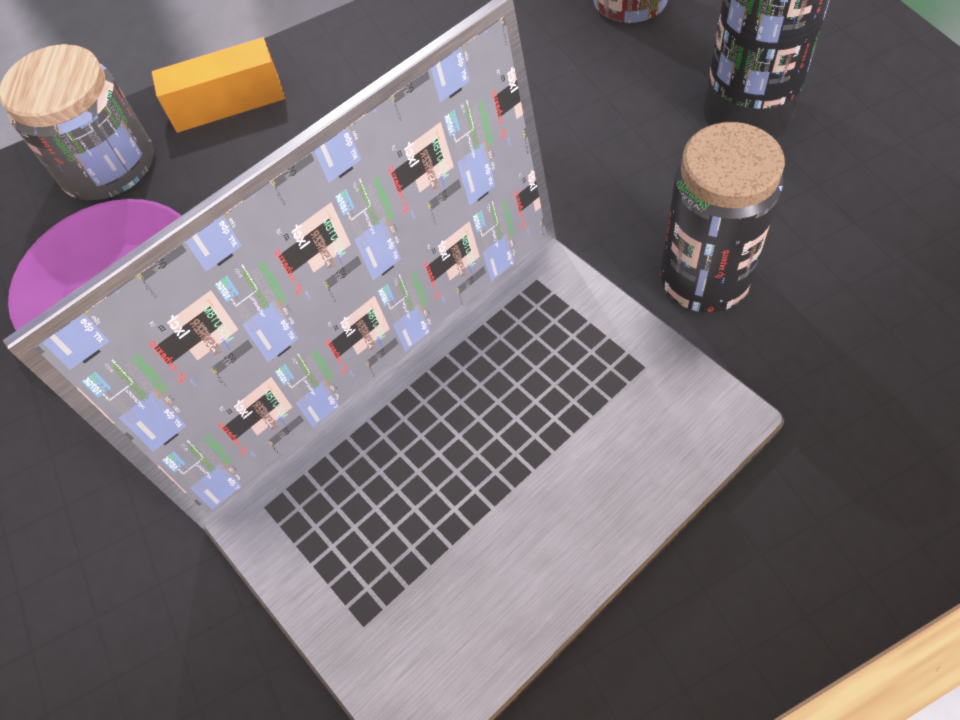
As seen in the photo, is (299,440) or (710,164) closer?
(710,164)

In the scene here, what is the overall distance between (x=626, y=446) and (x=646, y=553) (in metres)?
0.075

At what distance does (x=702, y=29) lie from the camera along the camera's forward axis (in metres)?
0.790

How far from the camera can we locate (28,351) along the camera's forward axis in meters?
0.422

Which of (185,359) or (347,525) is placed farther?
(347,525)

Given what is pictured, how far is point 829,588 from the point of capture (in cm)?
53.2

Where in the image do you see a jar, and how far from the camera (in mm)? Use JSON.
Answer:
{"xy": [720, 215], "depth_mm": 537}

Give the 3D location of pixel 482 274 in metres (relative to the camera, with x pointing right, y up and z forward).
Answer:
(0.002, 0.064, 0.634)

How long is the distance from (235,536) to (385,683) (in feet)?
0.475

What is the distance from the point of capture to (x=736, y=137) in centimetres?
54.3

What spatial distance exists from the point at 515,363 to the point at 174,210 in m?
0.345

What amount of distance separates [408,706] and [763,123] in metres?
0.524

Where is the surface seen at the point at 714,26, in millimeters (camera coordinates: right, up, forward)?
(220, 312, 790)

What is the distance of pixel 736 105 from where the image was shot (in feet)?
2.254

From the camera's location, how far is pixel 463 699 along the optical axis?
50.8 cm

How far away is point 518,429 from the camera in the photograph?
0.591m

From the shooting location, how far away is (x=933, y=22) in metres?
1.686

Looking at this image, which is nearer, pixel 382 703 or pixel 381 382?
pixel 382 703
